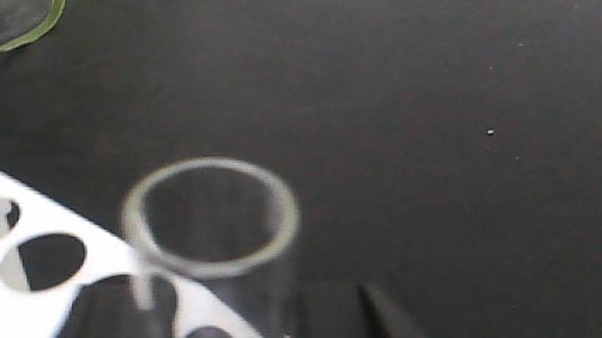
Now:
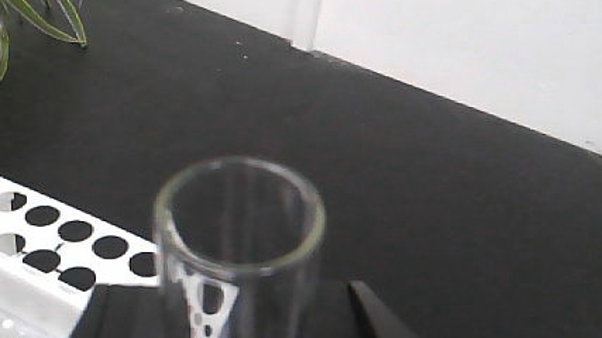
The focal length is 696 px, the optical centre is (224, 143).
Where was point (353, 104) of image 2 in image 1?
out of view
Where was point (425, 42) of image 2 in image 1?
out of view
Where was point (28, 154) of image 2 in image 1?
[89, 126]
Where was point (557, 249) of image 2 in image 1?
out of view
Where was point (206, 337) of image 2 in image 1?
moved
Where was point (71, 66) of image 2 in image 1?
out of view
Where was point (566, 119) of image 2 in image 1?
out of view
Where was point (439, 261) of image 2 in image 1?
out of view
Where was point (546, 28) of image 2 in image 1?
out of view
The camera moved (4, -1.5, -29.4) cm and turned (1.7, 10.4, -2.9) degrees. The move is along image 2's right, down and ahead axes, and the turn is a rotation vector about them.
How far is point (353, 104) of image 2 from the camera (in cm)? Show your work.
Match in image 1: out of view, so can't triangulate
Depth: about 82.3 cm
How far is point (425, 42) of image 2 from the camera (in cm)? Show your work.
Match in image 1: out of view, so can't triangulate
Depth: about 84.5 cm
